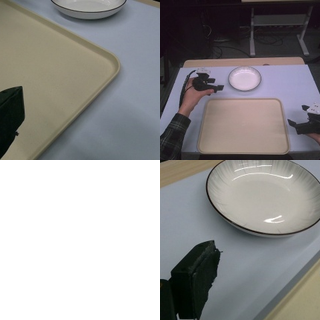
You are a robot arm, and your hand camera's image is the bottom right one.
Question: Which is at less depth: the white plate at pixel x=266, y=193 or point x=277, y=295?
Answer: Point x=277, y=295

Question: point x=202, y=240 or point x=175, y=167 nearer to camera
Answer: Point x=202, y=240

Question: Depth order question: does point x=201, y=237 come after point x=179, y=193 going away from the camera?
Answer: No

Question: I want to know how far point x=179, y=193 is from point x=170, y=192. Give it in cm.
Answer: 1.4 centimeters

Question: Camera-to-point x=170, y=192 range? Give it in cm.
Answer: 27.2 centimeters

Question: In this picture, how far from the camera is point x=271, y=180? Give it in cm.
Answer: 29.8 centimeters

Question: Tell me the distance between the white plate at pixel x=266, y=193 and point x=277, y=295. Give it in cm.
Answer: 17.6 centimeters

